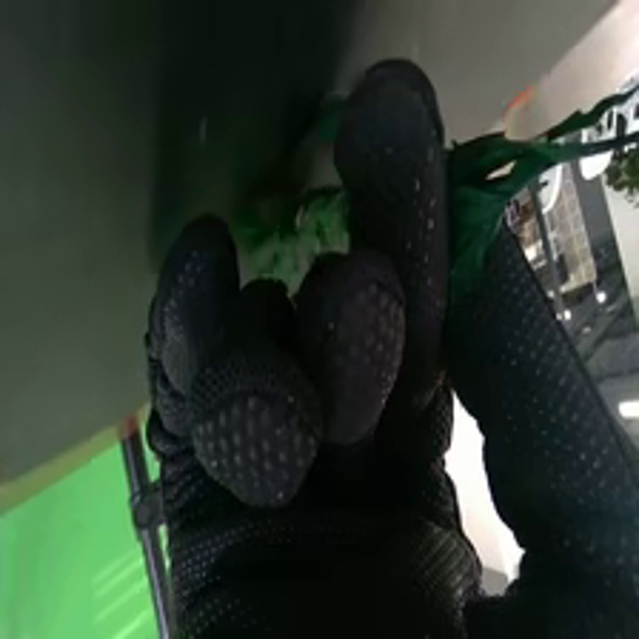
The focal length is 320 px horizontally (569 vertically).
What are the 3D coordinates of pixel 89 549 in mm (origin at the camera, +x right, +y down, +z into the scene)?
(-741, 415, 1015)

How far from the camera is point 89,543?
40.03 inches

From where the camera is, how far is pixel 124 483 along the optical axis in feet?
3.527

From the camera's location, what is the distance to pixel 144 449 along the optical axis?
15.25 inches

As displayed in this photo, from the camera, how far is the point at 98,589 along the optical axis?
1014mm

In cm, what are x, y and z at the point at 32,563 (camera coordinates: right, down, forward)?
(-86.0, 41.1, 95.0)

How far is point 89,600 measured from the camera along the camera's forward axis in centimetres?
100.2

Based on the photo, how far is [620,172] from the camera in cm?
298.9

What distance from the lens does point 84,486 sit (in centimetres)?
102.7

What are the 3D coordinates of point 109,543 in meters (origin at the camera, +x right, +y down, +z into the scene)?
(-0.693, 0.414, 1.040)

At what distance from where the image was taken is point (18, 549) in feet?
3.082

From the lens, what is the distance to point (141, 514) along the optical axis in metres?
0.371
